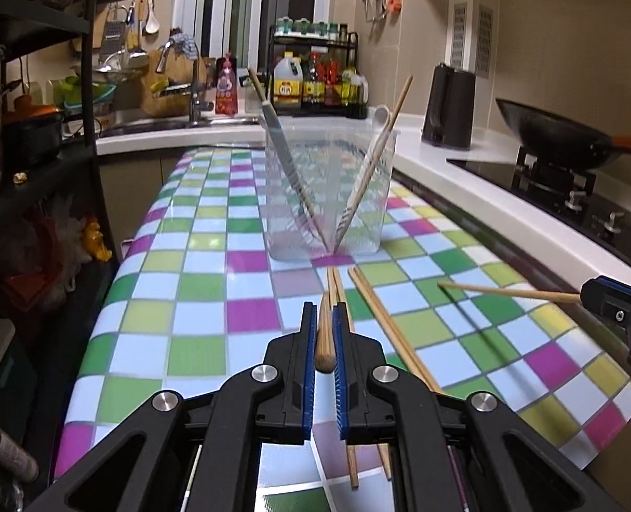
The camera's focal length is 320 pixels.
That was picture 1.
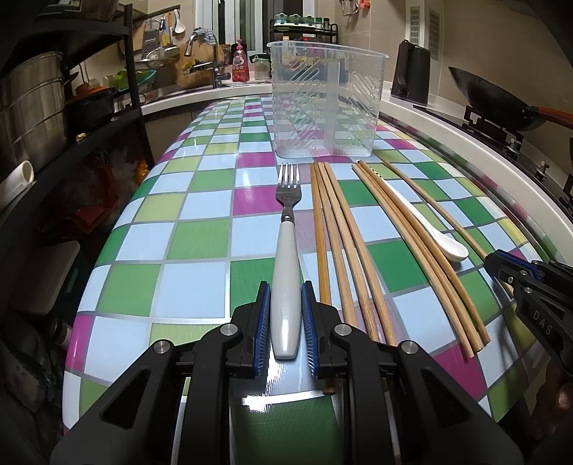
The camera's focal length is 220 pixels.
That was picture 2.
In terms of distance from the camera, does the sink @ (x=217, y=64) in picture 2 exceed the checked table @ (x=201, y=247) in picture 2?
yes
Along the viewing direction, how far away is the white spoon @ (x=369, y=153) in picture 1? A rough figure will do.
339 millimetres
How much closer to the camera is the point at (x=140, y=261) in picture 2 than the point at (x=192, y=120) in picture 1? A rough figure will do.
1050 millimetres
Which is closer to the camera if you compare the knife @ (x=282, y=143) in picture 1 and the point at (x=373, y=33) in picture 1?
the knife @ (x=282, y=143) in picture 1
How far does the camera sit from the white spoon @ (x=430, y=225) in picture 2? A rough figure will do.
168 millimetres
